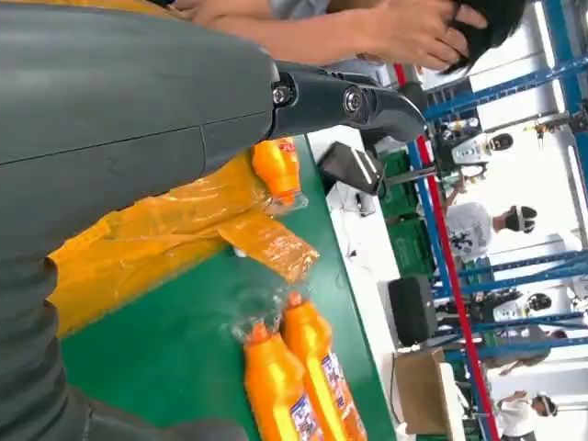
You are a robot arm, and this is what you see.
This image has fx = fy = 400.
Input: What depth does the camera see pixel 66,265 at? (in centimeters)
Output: Close to 32.6 cm.
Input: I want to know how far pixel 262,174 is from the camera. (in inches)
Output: Close to 22.7 in.
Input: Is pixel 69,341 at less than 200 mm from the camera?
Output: no
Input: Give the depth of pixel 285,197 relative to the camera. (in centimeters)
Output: Its depth is about 60.5 cm.
